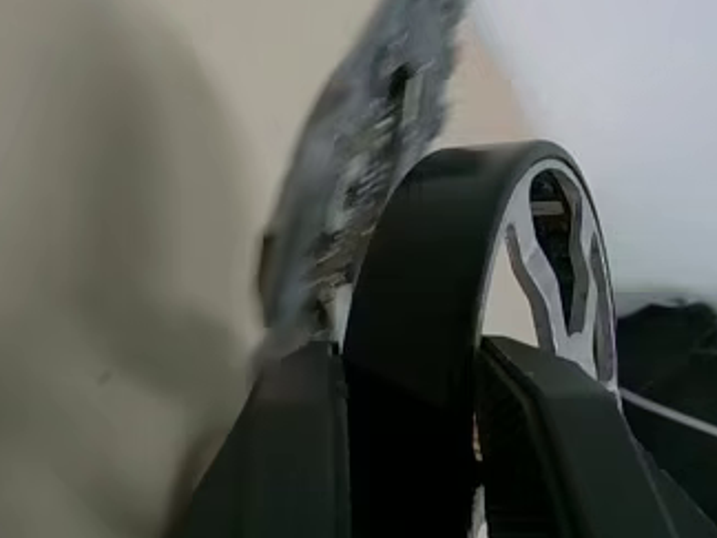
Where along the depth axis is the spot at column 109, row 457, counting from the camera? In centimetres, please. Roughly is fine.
Seen from the camera, the spot at column 109, row 457 lies at a depth of 16 centimetres.
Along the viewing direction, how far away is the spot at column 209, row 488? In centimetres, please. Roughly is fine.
The spot at column 209, row 488 appears at a camera distance of 7 centimetres.
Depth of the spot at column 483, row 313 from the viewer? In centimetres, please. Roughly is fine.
The camera depth at the spot at column 483, row 313 is 10 centimetres.
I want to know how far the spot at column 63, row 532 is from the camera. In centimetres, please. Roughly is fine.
The spot at column 63, row 532 has a depth from the camera of 14 centimetres.
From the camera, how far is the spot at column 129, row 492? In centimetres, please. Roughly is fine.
In this image, the depth of the spot at column 129, row 492 is roughly 16 centimetres.
